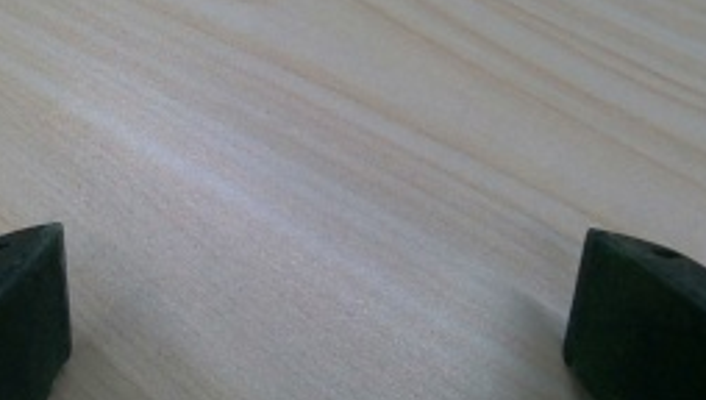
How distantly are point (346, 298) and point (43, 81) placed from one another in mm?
79

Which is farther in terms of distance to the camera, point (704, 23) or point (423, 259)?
point (704, 23)

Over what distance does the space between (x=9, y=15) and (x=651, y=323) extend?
0.452 ft

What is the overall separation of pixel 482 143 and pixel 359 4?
0.147ft

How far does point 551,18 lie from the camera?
0.149m

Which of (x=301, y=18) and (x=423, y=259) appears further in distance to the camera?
(x=301, y=18)

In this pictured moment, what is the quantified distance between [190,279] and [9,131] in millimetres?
50

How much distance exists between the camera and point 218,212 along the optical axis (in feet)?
0.371

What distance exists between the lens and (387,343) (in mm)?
106

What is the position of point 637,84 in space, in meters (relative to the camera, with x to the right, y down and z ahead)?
(0.061, -0.025, 0.142)

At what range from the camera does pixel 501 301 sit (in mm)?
112

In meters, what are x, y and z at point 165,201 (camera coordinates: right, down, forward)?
(-0.036, 0.000, 0.112)

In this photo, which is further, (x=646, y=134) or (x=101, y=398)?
(x=646, y=134)

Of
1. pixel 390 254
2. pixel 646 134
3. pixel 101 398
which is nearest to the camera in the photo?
pixel 101 398

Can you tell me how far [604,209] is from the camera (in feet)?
0.410

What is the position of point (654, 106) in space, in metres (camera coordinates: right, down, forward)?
(0.063, -0.020, 0.139)

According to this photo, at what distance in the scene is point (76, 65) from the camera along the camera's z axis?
4.91 inches

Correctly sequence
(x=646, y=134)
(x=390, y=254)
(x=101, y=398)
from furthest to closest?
(x=646, y=134)
(x=390, y=254)
(x=101, y=398)

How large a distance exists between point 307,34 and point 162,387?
83 millimetres

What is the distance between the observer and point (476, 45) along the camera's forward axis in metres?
0.142

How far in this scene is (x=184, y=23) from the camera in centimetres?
13.5

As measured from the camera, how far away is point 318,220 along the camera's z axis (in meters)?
0.115

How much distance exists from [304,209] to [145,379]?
42 mm
